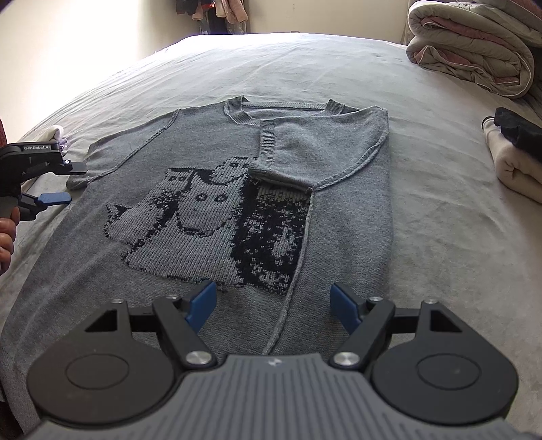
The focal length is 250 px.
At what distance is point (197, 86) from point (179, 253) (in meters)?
0.49

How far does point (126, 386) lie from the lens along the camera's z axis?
1.64 inches

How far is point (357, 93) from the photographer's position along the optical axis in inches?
16.32

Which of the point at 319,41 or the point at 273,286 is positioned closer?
the point at 273,286

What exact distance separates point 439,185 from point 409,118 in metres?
0.17

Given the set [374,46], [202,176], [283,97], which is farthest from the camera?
[374,46]

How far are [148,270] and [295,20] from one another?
8.398 feet

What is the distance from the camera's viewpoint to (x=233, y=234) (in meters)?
0.21

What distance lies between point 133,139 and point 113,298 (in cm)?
30.3

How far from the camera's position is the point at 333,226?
0.20m

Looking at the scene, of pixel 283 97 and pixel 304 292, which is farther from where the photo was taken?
pixel 283 97

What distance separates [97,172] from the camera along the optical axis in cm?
31.6

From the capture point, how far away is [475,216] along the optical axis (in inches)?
8.06

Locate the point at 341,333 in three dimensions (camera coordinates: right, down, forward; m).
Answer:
(0.043, 0.068, 0.143)

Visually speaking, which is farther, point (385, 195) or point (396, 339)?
point (385, 195)

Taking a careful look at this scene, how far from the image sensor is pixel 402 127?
323 millimetres

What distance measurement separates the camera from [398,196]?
0.23 meters

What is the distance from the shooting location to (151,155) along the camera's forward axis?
323 mm

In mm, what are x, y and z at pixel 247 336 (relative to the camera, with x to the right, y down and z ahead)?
(-16, 73, 152)

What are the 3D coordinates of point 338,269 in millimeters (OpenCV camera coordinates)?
(47, 32, 174)

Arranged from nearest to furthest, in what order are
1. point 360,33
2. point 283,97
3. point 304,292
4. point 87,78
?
point 304,292, point 283,97, point 87,78, point 360,33

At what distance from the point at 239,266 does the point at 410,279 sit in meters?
0.13

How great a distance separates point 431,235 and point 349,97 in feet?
1.03
